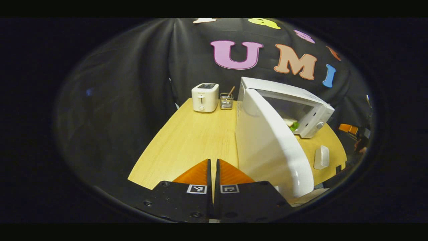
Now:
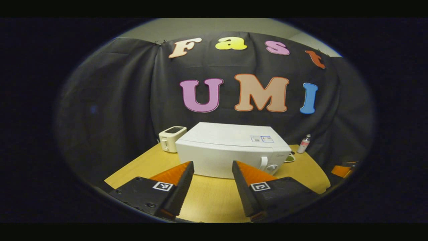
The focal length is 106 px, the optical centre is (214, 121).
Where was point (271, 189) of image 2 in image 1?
on the gripper
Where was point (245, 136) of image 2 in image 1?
[298, 91]
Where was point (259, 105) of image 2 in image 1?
[294, 71]
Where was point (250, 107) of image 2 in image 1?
[287, 70]
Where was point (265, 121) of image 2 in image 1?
[296, 83]
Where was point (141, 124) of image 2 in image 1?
[157, 82]
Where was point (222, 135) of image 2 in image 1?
[281, 88]
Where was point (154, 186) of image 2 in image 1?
on the gripper
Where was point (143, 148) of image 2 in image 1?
[160, 112]
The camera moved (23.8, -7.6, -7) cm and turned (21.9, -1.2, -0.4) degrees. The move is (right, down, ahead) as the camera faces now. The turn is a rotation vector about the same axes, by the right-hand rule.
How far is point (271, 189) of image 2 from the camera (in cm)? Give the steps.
Same point in image 1: it moves with the camera, so can't triangulate
Estimated depth ≈ 6.0 cm
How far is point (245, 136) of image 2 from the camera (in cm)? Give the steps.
Same point in image 1: (298, 91)
Lens distortion: too large to triangulate
Estimated depth ≈ 42.8 cm
